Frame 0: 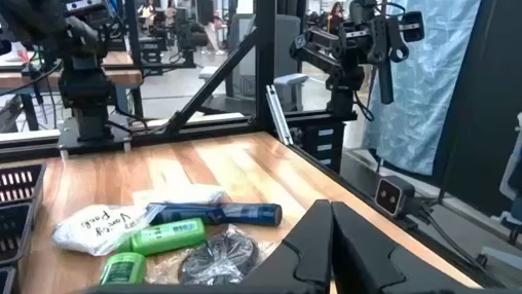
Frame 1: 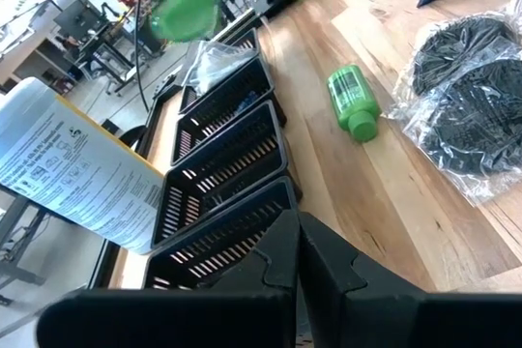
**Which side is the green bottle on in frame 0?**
Left.

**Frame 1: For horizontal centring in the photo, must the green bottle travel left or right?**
Left.

